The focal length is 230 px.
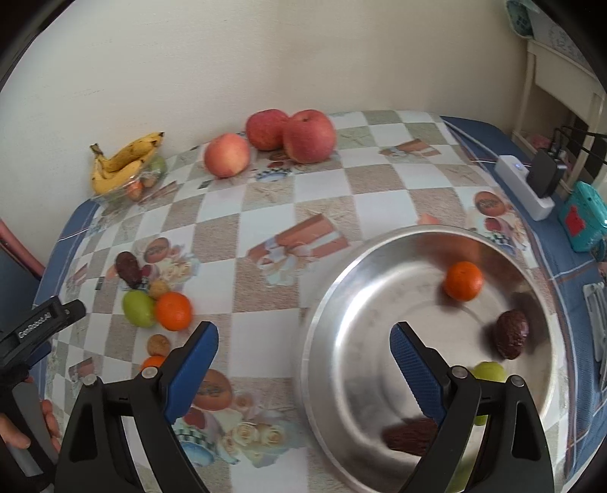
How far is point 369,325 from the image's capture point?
7.23 inches

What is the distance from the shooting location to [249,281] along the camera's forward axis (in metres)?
0.226

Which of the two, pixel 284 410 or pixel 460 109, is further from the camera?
pixel 460 109

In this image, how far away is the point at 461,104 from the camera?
0.329 metres

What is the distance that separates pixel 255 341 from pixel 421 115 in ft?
1.490

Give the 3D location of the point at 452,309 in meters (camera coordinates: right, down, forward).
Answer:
(0.135, 0.044, 0.175)

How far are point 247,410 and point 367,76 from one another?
1.706 feet

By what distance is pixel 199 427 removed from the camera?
153 mm

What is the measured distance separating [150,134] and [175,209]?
0.198 meters

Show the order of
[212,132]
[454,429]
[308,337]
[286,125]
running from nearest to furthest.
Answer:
[454,429] → [308,337] → [286,125] → [212,132]

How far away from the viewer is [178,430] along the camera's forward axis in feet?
0.494

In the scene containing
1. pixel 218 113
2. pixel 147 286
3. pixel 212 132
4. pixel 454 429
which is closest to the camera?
pixel 454 429

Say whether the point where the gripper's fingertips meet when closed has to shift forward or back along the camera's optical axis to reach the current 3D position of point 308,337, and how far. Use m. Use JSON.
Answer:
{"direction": "forward", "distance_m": 0.028}

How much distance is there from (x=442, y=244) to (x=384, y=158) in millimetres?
167

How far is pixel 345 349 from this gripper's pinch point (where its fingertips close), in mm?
66

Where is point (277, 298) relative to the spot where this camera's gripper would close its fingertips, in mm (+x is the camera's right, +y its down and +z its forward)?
(-24, -2, 83)

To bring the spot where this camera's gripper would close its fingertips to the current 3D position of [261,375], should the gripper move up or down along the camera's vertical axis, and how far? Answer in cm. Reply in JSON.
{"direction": "down", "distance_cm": 5.9}

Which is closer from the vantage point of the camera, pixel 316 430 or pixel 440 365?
pixel 440 365

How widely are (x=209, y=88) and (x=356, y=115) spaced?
0.285 m

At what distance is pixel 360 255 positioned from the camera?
0.184 m

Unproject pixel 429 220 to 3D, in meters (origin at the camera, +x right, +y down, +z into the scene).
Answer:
(0.135, -0.043, 0.220)

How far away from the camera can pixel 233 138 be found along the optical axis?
0.295 meters

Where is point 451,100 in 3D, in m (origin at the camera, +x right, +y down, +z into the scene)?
(0.315, -0.339, 0.327)

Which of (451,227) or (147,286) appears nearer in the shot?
(451,227)

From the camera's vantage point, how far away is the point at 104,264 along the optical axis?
0.945ft

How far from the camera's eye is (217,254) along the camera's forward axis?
0.822 feet

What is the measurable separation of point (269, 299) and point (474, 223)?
0.781 ft
